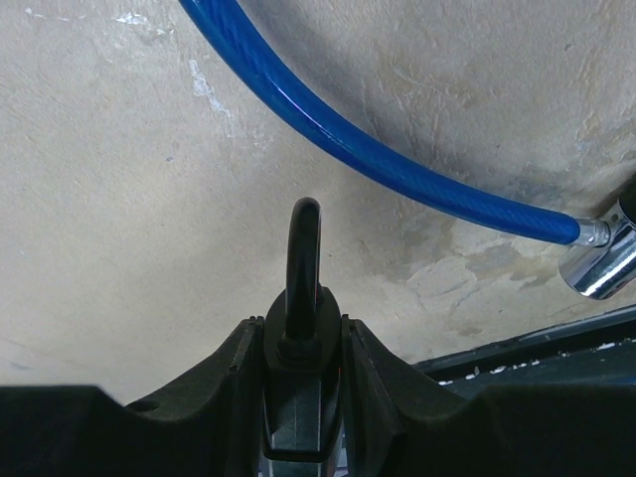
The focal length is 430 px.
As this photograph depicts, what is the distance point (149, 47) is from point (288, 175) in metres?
0.065

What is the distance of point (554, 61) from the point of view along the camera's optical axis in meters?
0.129

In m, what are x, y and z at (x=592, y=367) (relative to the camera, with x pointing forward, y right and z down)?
(0.293, 0.187, 0.088)

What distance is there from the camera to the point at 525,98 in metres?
0.139

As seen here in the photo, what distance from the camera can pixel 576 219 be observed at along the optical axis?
0.542 feet

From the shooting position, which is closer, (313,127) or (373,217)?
(313,127)

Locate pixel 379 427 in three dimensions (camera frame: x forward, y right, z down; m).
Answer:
(0.065, 0.009, 0.029)

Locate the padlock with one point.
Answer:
[302,333]

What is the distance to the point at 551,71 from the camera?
0.432 ft

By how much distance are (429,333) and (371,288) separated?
6.6cm

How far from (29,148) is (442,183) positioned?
0.509ft

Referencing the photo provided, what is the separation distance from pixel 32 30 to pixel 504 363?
1.027ft

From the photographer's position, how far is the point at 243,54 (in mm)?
113

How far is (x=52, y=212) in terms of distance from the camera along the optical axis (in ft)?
0.628

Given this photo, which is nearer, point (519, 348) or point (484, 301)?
point (484, 301)

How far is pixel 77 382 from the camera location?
0.373 meters

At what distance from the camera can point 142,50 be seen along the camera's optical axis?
13.0 centimetres

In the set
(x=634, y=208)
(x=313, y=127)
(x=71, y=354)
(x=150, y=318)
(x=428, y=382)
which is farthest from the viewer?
(x=71, y=354)
